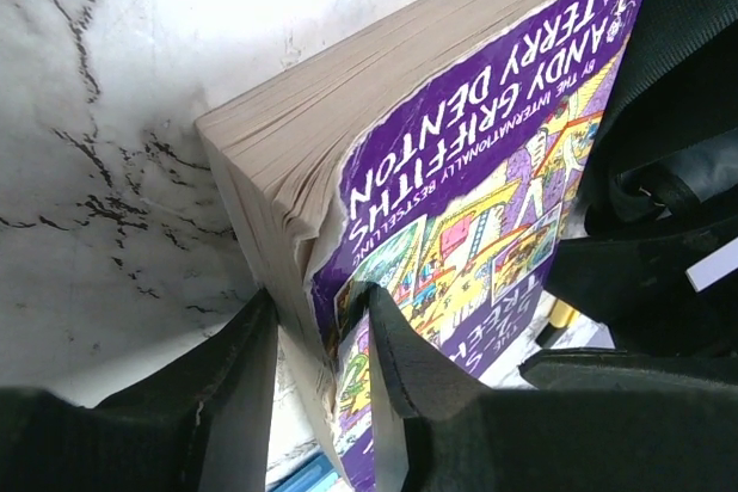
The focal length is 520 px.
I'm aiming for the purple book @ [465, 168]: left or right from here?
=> right
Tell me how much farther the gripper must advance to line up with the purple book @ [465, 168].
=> 0.5 in
